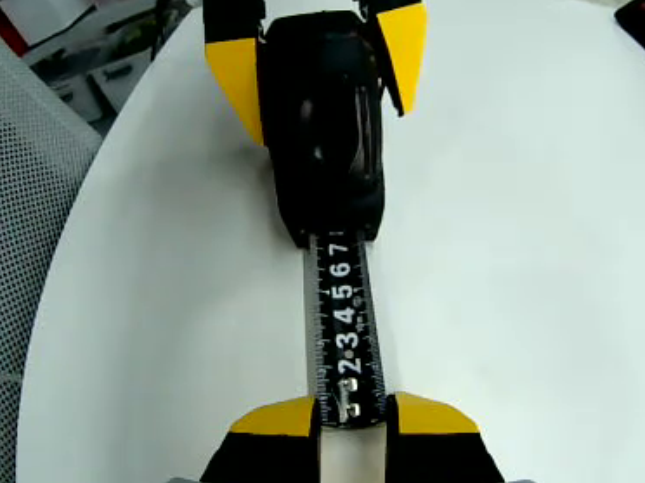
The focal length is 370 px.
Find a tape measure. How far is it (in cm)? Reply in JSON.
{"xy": [347, 381], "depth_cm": 11.8}
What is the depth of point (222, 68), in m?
0.13
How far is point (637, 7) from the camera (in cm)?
34.1
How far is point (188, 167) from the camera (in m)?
0.21
